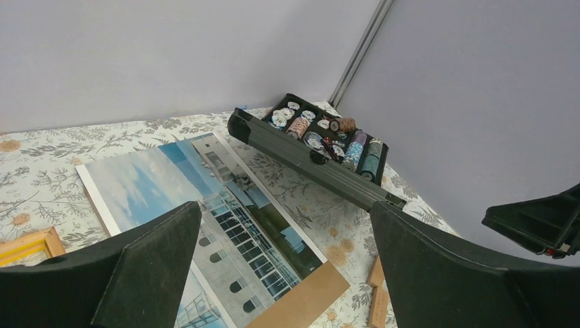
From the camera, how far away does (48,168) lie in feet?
1.66

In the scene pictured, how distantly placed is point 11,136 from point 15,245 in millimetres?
241

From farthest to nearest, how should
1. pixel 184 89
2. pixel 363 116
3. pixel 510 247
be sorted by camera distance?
pixel 363 116 → pixel 510 247 → pixel 184 89

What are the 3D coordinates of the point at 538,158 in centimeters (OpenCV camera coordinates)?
(56.4, -2.1, 66.3)

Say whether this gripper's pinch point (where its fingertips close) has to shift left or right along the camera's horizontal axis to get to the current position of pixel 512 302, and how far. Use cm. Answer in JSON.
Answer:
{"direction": "right", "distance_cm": 4.5}

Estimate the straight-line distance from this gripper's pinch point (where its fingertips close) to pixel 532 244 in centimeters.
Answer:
37.8

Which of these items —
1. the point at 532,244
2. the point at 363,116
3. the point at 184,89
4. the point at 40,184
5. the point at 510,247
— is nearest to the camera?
the point at 532,244

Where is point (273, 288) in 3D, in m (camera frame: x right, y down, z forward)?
(-0.029, 0.204, 0.491)

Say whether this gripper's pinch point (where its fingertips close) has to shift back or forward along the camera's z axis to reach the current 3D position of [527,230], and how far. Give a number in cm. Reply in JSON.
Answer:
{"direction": "forward", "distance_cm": 21.6}

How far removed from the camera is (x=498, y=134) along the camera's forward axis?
71.2cm

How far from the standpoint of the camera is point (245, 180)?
2.097 feet

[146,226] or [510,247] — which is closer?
[146,226]

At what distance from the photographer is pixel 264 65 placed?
75.8cm

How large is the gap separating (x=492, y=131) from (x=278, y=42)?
57.5cm

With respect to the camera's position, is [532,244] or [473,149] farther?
[473,149]

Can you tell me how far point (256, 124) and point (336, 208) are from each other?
0.968 feet

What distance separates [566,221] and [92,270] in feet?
1.52

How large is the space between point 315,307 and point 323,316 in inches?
0.75

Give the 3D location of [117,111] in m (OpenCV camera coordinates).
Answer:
(-0.368, -0.117, 0.616)

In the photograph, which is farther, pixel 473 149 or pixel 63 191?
pixel 473 149

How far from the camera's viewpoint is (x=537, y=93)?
25.15 inches

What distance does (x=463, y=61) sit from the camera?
73.1 centimetres

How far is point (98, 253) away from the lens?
0.08 m

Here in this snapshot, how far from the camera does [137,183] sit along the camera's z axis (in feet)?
1.78

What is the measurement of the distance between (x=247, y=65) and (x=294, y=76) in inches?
6.79

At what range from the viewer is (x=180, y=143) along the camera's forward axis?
2.126 ft

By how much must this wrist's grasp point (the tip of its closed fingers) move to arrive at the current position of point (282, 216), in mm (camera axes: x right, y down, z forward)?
(-15, 83, 453)
